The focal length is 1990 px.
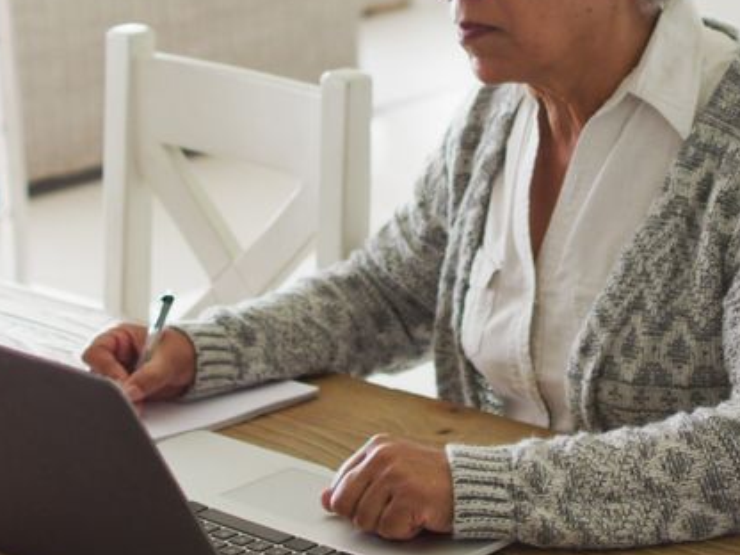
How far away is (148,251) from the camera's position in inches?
89.2

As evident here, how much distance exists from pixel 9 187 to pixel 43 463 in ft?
7.33

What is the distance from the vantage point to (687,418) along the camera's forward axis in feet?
4.63

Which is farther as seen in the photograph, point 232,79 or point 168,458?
point 232,79

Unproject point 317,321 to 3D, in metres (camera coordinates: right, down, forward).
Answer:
(-0.05, 0.04, 1.78)

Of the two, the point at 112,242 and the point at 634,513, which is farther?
the point at 112,242

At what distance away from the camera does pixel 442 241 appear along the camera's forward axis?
1.82 metres

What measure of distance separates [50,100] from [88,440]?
401 cm

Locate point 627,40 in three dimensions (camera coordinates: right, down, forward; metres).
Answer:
(0.21, -0.20, 1.62)

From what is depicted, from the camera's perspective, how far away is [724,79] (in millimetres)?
1569

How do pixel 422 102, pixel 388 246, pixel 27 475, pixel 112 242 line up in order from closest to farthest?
pixel 27 475 → pixel 388 246 → pixel 112 242 → pixel 422 102

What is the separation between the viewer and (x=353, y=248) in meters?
2.00

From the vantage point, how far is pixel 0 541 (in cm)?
139

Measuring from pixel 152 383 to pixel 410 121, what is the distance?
410cm

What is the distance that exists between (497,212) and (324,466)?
1.08ft

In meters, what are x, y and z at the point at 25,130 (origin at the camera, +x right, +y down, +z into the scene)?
(-0.86, -0.37, 5.06)

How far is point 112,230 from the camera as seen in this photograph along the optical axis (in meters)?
2.25

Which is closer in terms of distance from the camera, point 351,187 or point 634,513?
point 634,513

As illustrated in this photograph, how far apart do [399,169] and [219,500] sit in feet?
12.5

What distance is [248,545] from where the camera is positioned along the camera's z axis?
1364 millimetres

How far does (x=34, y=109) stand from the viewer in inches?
200

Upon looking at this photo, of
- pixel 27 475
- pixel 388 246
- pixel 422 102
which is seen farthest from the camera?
pixel 422 102

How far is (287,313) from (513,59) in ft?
1.05
